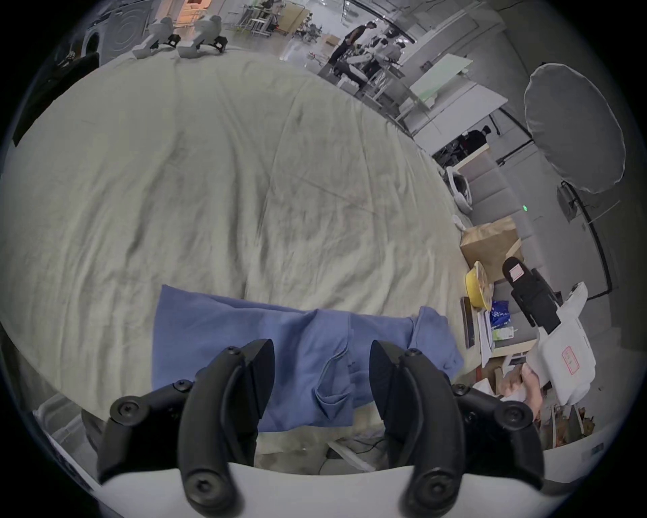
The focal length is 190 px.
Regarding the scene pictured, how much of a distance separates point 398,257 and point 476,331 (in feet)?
1.599

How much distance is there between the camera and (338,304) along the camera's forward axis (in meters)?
0.246

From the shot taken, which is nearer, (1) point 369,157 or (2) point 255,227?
(2) point 255,227

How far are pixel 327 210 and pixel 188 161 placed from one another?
0.725 ft

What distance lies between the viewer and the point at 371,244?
0.326 meters

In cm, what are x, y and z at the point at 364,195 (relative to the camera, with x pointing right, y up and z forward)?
(8.3, 13.0, 36.8)

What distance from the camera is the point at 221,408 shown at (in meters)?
0.047

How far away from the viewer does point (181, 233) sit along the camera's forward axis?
16.9 cm

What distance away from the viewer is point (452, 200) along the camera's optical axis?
819 mm

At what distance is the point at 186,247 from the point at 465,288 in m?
0.747

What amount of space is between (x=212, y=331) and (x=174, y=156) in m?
0.232

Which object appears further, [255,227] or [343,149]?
[343,149]

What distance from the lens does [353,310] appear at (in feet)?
0.839

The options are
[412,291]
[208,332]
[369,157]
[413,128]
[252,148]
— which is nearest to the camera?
[208,332]

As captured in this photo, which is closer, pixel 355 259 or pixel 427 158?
pixel 355 259

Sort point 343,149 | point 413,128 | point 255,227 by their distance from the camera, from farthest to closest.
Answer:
1. point 413,128
2. point 343,149
3. point 255,227

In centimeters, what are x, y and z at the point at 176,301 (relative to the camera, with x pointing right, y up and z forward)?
(-13.7, -3.9, 14.2)

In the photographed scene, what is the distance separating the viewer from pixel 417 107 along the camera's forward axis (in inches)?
111.96

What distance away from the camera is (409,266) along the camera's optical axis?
37.2 centimetres

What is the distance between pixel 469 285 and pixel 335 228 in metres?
0.571

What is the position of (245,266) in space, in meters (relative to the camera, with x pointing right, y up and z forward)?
(-0.085, -0.007, 0.198)

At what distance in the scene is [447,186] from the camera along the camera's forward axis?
0.872m

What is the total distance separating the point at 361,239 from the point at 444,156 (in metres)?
4.209
